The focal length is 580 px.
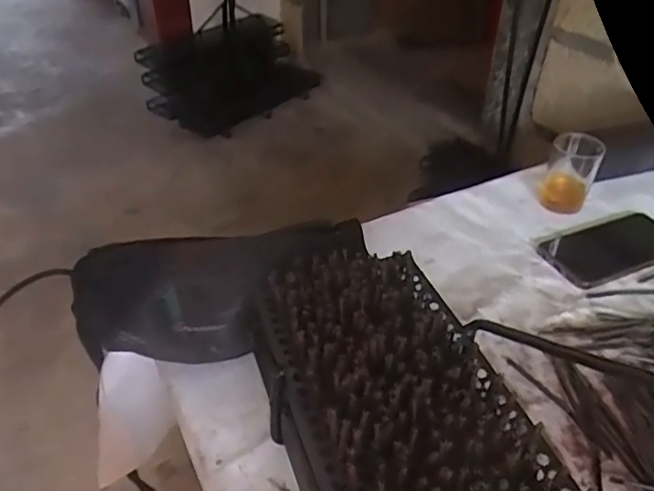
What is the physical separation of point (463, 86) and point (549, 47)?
1.294ft

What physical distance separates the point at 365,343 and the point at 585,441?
0.218 meters

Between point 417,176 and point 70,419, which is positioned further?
point 417,176

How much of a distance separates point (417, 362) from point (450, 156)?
1390mm

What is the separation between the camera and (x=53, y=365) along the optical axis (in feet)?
4.227

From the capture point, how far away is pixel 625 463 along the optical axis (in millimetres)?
447

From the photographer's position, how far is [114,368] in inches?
23.73

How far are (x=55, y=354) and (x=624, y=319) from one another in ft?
3.877

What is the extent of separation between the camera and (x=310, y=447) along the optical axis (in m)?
0.370

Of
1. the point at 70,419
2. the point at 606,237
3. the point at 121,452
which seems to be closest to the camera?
the point at 121,452

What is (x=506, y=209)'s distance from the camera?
72.4 cm

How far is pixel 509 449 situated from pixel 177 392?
0.891 ft

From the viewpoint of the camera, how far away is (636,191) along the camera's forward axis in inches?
30.16

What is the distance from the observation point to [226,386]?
0.486 m

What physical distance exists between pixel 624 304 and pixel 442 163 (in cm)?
113.4

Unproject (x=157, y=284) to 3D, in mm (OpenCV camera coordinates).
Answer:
(-156, 36, 533)

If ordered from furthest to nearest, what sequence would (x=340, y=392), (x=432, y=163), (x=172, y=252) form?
(x=432, y=163) > (x=172, y=252) > (x=340, y=392)

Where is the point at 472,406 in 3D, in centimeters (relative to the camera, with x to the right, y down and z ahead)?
(8.7, 9.6, 34.8)

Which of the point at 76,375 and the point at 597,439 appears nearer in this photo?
the point at 597,439

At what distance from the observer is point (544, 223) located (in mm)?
711

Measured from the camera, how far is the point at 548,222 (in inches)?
28.18

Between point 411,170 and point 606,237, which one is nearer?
point 606,237

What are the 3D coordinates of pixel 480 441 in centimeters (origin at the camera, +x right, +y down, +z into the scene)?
(8.7, 11.1, 32.9)
